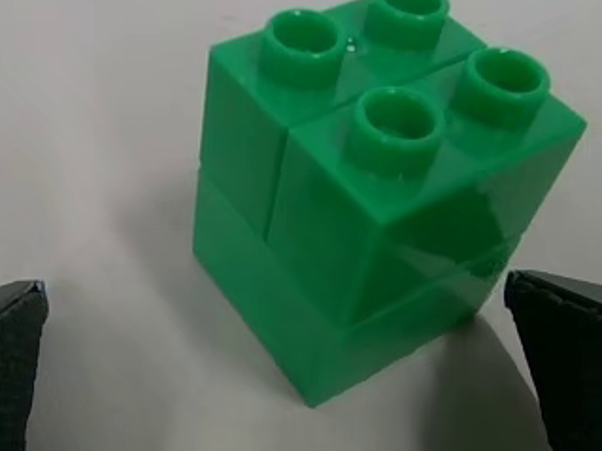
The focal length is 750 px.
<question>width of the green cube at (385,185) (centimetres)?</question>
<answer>Around 4.9 centimetres across.</answer>
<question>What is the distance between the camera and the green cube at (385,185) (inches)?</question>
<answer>Roughly 2.9 inches from the viewpoint.</answer>
